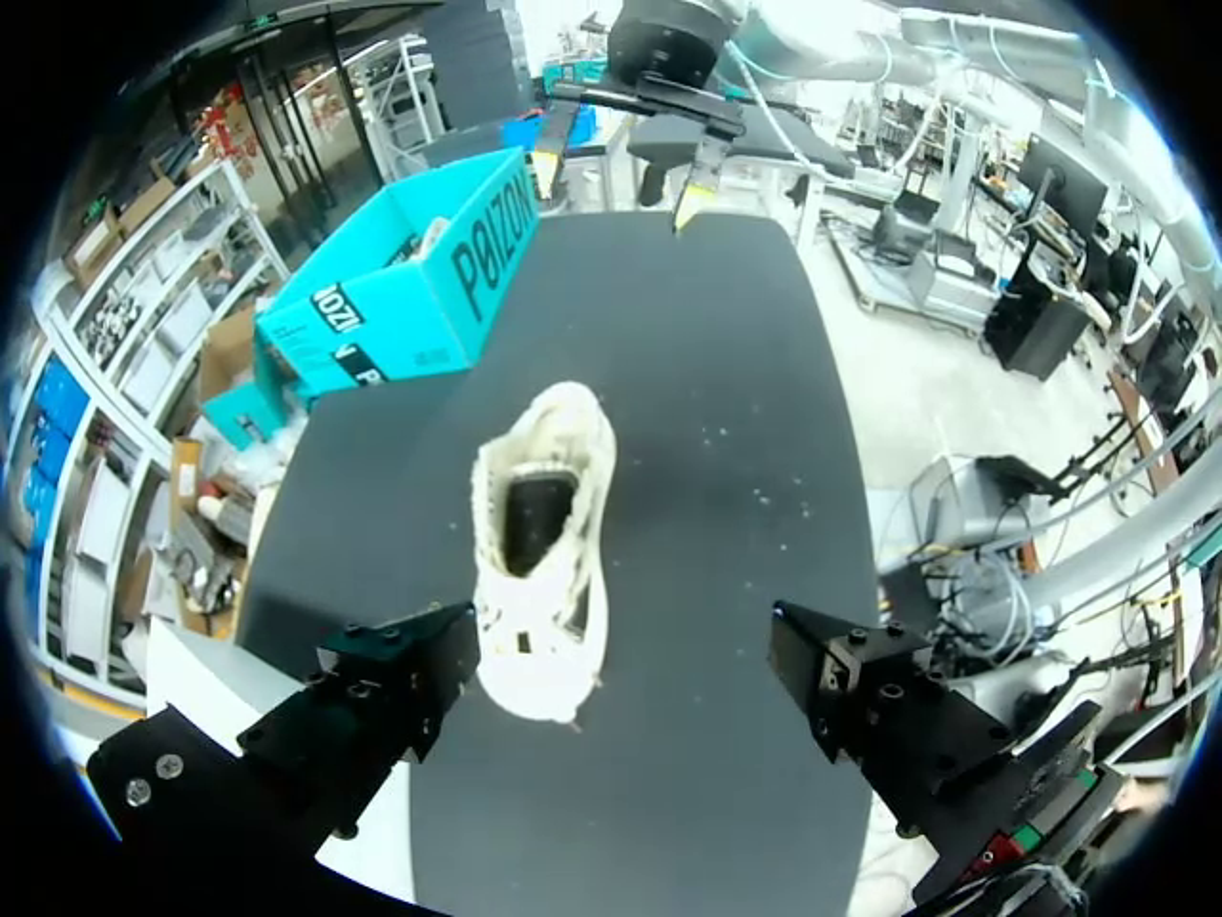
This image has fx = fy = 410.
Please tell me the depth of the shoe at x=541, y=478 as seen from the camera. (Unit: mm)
Its depth is about 271 millimetres.
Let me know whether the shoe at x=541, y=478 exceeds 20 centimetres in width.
No
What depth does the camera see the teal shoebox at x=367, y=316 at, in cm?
Somewhere near 35.1 centimetres.
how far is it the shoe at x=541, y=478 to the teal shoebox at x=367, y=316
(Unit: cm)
roughly 29.0 centimetres
